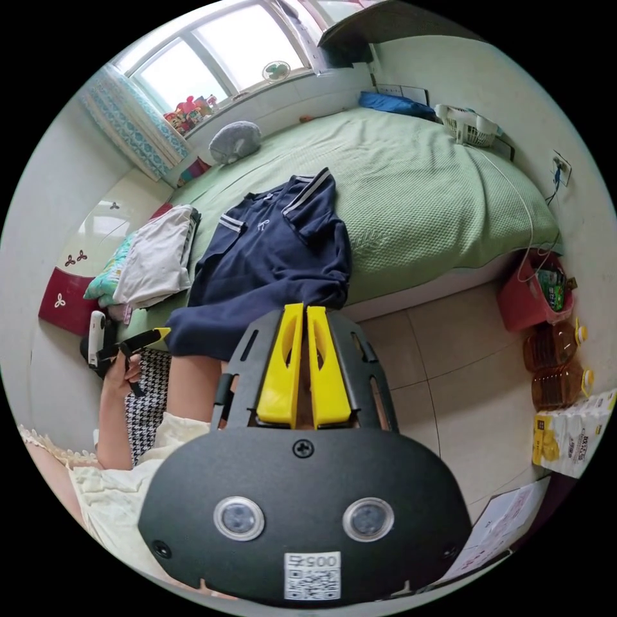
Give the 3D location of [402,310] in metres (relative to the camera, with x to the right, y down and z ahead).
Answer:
(0.399, -0.012, 0.713)

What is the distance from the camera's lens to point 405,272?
340 millimetres

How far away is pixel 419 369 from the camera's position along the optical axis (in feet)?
2.005

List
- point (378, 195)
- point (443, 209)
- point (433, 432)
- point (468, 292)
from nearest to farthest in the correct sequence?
point (443, 209)
point (378, 195)
point (433, 432)
point (468, 292)

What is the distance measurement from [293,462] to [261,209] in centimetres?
56.6

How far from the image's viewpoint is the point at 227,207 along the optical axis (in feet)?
1.988

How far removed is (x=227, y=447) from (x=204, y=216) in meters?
0.906

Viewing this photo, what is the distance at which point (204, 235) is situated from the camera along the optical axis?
1.937 ft

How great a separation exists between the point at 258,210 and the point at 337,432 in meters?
0.572

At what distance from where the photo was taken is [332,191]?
0.377m

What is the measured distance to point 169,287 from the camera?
0.440m

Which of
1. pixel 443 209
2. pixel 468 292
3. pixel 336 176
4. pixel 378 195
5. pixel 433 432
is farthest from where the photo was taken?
pixel 468 292

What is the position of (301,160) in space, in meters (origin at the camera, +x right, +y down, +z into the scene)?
(-0.035, -0.597, 0.555)

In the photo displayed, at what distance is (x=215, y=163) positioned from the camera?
1.206 metres

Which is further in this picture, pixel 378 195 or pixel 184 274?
pixel 184 274

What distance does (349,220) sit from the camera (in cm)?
34.8

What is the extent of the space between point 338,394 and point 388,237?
350 mm

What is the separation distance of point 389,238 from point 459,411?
704 millimetres

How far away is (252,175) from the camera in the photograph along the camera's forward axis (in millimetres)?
672

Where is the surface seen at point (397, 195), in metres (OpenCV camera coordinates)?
(0.208, -0.280, 0.344)

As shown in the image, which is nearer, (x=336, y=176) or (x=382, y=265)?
(x=382, y=265)

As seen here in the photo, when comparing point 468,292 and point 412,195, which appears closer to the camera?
point 412,195

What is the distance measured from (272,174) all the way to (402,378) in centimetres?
95.9
